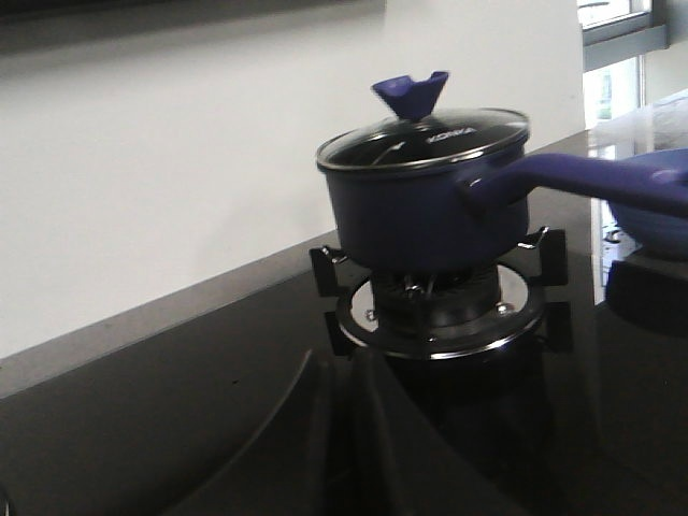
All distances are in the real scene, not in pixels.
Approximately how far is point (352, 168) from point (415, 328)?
129mm

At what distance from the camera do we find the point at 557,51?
0.847m

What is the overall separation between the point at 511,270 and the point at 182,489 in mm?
305

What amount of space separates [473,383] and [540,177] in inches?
5.83

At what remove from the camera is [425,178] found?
1.099ft

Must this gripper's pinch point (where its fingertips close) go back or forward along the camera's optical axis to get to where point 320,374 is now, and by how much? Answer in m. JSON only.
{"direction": "back", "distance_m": 0.019}

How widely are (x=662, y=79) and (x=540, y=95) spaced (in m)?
0.971

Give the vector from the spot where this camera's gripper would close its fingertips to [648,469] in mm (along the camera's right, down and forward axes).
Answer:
(155, 85, 156)

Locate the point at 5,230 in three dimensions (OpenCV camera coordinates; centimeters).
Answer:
(-31.8, -0.5, 50.2)

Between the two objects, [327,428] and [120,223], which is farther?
[120,223]

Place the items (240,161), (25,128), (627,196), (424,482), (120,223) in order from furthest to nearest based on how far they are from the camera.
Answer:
(240,161), (120,223), (25,128), (627,196), (424,482)

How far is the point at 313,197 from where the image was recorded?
0.670m

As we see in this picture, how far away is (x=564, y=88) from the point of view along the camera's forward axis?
0.874 metres

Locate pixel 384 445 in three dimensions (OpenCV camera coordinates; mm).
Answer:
(6, 30, 76)

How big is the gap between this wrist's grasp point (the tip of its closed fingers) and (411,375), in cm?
27.1

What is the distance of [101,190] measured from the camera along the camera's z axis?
53.8 cm

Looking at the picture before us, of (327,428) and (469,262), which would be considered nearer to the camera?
(327,428)

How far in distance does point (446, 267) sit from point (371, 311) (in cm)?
11.1

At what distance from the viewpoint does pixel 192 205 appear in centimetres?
59.1

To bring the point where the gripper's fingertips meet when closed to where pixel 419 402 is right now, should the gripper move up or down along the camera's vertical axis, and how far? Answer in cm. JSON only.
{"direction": "down", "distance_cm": 7.6}

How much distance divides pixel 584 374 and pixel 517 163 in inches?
5.85

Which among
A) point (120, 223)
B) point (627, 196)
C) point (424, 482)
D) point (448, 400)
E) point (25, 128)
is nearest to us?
point (424, 482)

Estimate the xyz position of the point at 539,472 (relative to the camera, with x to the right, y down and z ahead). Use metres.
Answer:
(0.103, 0.125, 0.283)

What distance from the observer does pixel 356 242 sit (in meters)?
0.392

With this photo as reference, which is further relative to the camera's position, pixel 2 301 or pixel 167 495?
pixel 2 301

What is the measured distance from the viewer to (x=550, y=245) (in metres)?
0.411

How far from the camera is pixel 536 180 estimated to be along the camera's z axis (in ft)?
0.936
